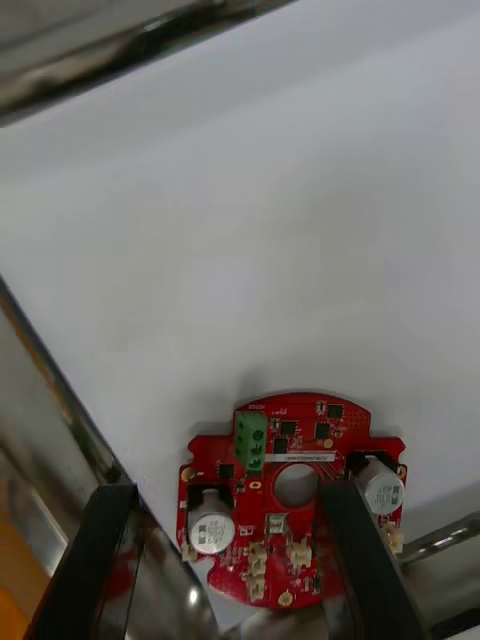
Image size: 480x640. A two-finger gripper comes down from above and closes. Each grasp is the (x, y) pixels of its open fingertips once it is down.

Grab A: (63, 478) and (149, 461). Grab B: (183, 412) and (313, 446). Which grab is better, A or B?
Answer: B

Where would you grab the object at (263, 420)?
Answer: [[205, 434], [294, 434]]

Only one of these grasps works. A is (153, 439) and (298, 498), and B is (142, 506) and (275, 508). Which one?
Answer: B

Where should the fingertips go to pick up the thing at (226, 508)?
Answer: [[156, 519], [264, 500]]

